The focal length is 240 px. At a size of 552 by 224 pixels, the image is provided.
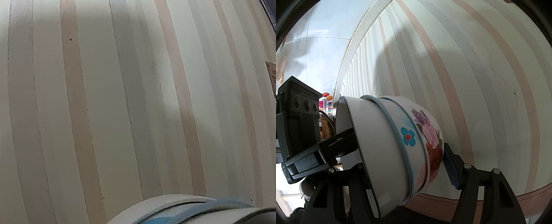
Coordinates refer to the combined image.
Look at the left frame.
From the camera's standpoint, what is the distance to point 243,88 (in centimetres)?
22.5

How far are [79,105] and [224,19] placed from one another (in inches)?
7.44

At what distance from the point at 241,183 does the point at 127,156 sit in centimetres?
11.9

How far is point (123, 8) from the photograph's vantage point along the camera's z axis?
181mm

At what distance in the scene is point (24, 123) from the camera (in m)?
0.131

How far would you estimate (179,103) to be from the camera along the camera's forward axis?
0.599 ft

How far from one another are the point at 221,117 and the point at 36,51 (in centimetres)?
15.8

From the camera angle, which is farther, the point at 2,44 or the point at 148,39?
the point at 148,39

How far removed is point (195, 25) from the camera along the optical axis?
214mm

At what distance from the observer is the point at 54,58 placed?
0.148 m

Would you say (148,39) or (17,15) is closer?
(17,15)

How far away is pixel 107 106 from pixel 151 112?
0.033 meters

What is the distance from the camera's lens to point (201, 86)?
0.198 meters

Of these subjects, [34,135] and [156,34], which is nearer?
[34,135]

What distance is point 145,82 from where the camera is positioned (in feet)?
0.568

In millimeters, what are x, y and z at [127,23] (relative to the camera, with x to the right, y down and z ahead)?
(-8, -72, 179)

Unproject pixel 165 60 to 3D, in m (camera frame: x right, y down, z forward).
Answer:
(0.021, -0.042, 0.186)
